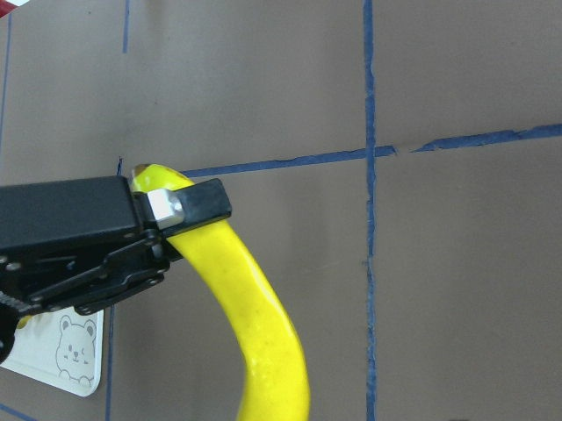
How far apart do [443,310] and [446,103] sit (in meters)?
0.186

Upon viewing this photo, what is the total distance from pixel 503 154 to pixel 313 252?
0.199 meters

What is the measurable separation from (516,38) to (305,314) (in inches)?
12.70

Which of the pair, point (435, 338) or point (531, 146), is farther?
point (435, 338)

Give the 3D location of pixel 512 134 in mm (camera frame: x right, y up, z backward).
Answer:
(193, 62, -338)

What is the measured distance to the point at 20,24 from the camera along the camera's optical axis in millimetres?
828

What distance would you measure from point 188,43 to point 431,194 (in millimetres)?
387

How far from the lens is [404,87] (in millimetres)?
390

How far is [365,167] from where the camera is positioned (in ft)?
1.329

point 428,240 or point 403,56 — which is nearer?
point 428,240

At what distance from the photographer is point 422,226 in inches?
14.63

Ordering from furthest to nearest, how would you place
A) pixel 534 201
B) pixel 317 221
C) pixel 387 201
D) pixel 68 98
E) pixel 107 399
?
pixel 68 98
pixel 107 399
pixel 317 221
pixel 387 201
pixel 534 201

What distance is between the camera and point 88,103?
0.674 meters

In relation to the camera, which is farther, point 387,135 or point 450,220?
point 387,135

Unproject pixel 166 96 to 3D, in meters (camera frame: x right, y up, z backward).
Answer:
(-0.162, 0.160, -0.572)

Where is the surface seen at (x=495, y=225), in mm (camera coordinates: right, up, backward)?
(180, -14, -340)

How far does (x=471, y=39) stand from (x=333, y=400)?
1.204 ft

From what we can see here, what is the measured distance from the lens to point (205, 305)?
0.505 metres

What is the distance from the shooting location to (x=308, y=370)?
0.423m

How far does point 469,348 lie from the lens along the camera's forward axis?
34.4 centimetres

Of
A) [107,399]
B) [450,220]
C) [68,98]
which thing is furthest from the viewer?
[68,98]

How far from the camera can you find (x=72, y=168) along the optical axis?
0.684 metres

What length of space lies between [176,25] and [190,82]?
9.3 centimetres
